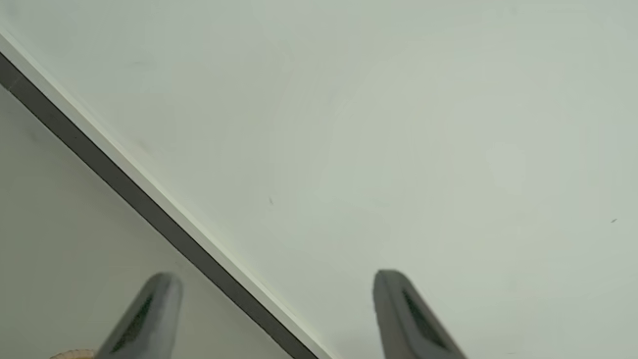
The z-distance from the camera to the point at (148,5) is 64.8 centimetres.
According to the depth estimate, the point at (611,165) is 72.2 centimetres from the camera.
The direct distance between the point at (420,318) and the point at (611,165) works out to 74.7 centimetres.
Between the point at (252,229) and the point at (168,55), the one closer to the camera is the point at (168,55).
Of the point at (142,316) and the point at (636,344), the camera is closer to the point at (142,316).
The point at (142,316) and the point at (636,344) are 102.5 centimetres apart.
